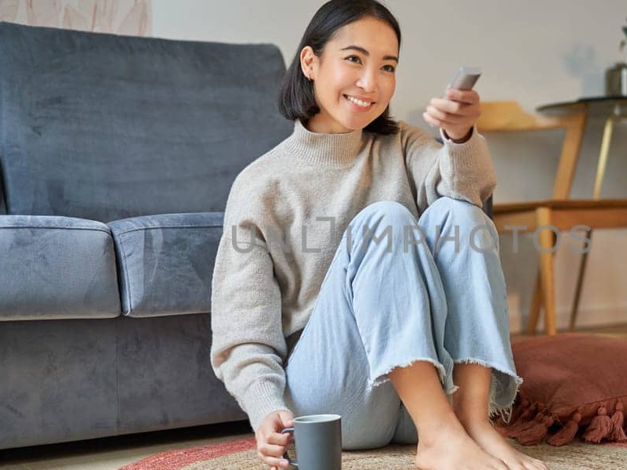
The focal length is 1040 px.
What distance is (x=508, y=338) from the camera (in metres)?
1.38

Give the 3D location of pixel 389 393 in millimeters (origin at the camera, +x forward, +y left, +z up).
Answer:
(1468, -108, -225)

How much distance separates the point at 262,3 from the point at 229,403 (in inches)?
57.8

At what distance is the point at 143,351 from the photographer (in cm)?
179

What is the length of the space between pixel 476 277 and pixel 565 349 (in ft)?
1.82

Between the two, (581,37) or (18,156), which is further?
(581,37)

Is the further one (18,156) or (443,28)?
(443,28)

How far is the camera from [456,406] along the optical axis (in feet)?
4.55

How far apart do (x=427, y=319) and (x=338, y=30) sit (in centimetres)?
42

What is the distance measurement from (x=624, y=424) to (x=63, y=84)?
4.45ft

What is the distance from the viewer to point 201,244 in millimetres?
1779

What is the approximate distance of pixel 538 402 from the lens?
170cm

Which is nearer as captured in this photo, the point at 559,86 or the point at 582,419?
the point at 582,419

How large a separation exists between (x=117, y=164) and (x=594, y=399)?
111cm

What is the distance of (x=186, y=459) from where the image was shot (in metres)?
1.65

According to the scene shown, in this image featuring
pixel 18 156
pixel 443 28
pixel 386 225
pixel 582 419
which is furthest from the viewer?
pixel 443 28

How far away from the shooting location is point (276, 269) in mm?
1501

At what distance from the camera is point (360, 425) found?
1494mm

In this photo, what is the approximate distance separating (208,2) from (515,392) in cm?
179

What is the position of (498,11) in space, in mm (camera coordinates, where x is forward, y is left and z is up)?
(3303, -595, 720)

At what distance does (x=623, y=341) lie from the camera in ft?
6.12

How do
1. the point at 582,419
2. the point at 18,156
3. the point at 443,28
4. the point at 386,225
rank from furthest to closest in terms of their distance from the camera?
the point at 443,28 > the point at 18,156 > the point at 582,419 > the point at 386,225

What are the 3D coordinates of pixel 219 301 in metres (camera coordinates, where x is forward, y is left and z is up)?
(1.47, 0.13, -0.09)
